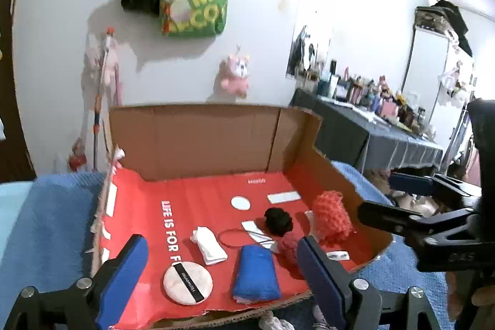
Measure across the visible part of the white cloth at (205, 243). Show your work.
Actual size ≈ 4.8 cm
Endpoints: (196, 229), (218, 262)
Size in the image = sqrt((218 - 196)^2 + (262 - 229)^2) = 40 px
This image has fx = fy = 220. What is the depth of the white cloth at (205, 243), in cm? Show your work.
Depth = focal length * actual size / size in the image = 220 * 4.8 / 40 = 26.4 cm
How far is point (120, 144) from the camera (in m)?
0.315
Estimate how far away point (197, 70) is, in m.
1.113
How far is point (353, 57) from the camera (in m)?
1.211
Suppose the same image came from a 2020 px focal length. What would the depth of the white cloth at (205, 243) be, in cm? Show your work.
Depth = focal length * actual size / size in the image = 2020 * 4.8 / 40 = 242.4 cm
